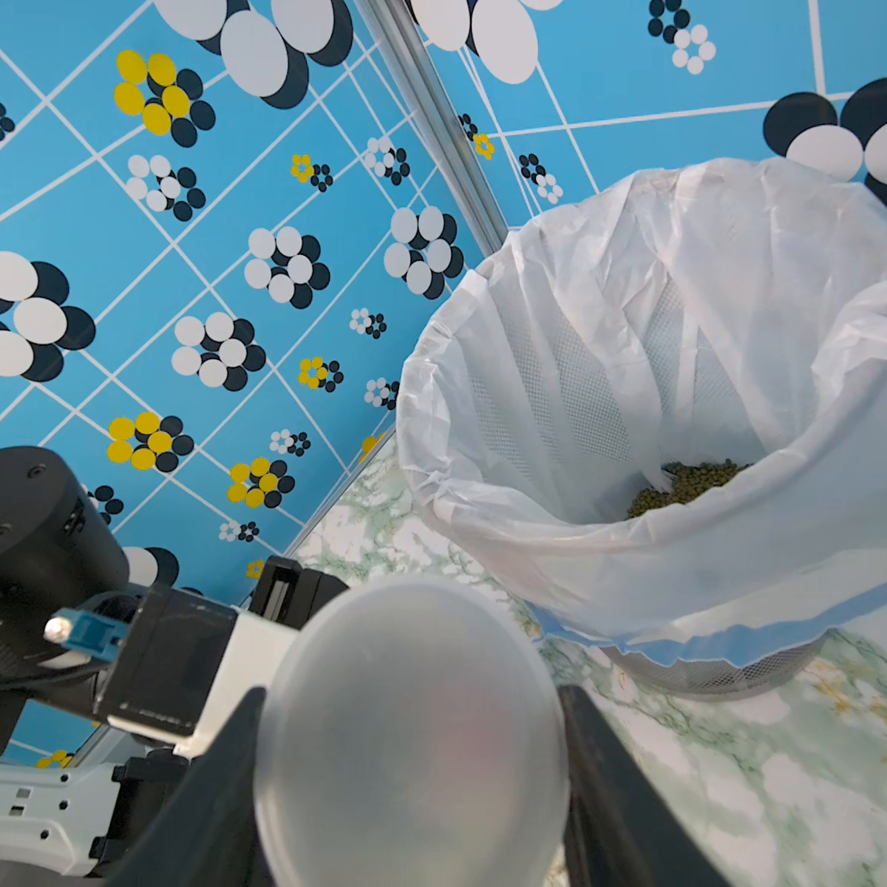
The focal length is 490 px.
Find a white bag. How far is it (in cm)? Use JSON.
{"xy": [710, 315], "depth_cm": 31.9}
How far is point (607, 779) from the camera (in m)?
0.07
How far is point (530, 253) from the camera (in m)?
0.33
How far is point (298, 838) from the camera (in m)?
0.08
